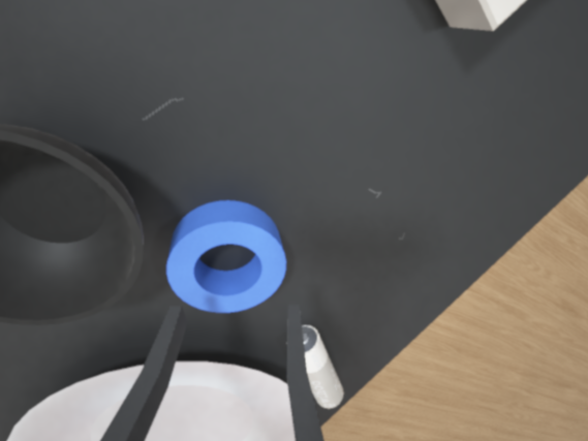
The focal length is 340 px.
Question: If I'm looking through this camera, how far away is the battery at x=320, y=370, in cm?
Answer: 21.6 cm.

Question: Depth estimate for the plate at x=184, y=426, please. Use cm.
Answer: 24.9 cm.

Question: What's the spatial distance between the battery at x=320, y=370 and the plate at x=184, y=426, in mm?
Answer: 118 mm.

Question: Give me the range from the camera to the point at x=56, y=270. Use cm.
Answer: 15.0 cm.

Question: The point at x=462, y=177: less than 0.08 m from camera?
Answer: No.

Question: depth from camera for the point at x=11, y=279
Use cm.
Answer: 14.2 cm.

